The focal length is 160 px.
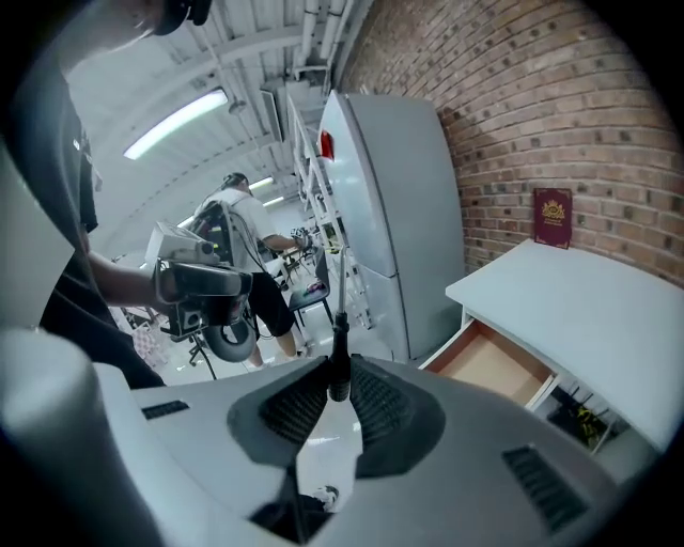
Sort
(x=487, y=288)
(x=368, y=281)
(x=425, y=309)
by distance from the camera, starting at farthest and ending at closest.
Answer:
(x=368, y=281)
(x=425, y=309)
(x=487, y=288)

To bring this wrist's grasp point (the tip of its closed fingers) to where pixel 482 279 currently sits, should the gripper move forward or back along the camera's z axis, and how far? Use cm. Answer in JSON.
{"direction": "forward", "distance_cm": 27.5}

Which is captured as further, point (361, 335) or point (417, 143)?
point (361, 335)

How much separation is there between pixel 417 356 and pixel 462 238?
775mm

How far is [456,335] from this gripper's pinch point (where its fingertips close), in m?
0.495

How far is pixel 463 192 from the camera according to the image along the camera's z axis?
0.711 meters

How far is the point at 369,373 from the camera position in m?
0.084

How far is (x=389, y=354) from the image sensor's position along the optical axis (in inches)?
42.68

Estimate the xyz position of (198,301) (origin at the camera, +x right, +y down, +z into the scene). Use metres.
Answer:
(-0.197, 0.035, 0.178)

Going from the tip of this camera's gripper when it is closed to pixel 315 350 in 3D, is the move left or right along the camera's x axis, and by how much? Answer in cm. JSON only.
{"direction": "left", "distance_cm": 22.2}

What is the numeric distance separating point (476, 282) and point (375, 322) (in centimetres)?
93.1

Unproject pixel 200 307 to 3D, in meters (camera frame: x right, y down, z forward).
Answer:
(-0.198, 0.043, 0.182)

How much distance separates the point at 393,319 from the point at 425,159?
0.833 m

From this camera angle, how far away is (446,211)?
69.9 cm

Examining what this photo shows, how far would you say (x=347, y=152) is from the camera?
0.578m

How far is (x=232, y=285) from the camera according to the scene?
0.513 feet

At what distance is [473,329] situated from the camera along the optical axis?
42.7 centimetres

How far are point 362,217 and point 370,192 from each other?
147 millimetres

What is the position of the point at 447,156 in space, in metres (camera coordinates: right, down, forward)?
(0.530, -0.606, 0.620)

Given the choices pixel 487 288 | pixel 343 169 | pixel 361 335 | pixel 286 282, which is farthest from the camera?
pixel 286 282

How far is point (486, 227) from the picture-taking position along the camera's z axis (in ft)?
2.164

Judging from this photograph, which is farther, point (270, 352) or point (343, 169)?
point (270, 352)

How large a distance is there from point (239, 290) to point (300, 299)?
1.255 meters

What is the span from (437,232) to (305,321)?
5.151ft

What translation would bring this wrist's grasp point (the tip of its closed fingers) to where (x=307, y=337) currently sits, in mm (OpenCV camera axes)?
(-337, 547, 1419)

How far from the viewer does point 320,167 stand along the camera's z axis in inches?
39.86

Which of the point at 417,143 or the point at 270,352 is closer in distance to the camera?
the point at 417,143
